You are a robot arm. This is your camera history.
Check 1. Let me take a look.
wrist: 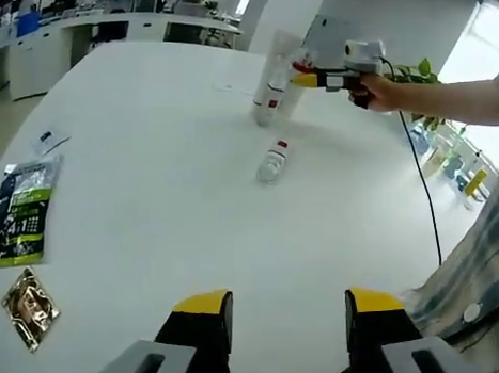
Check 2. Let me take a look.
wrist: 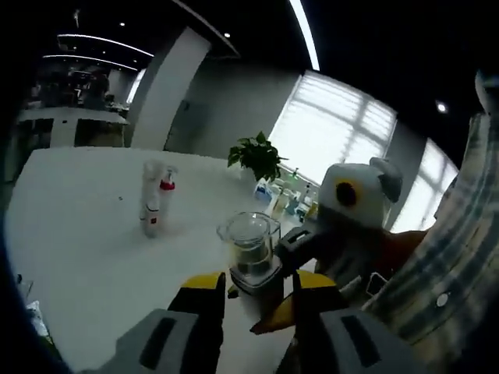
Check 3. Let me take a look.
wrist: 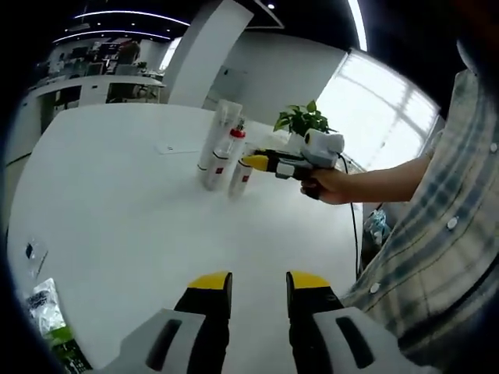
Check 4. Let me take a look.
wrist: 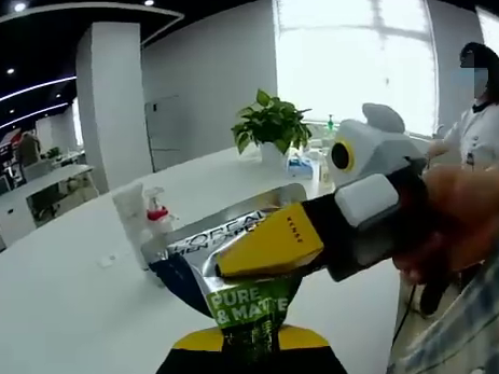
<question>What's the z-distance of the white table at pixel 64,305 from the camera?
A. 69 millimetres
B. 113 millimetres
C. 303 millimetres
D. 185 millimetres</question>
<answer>C.</answer>
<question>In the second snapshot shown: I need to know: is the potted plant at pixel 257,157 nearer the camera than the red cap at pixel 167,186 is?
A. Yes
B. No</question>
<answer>B.</answer>
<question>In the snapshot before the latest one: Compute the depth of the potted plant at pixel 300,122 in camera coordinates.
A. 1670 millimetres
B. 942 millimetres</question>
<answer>B.</answer>
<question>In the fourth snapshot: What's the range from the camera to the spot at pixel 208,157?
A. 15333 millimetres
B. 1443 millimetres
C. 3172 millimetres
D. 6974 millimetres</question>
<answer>B.</answer>
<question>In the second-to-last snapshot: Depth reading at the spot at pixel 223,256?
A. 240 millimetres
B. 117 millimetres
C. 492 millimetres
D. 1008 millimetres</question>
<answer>A.</answer>
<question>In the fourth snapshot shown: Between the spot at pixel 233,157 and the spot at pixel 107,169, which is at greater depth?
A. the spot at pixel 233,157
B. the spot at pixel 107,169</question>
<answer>B.</answer>
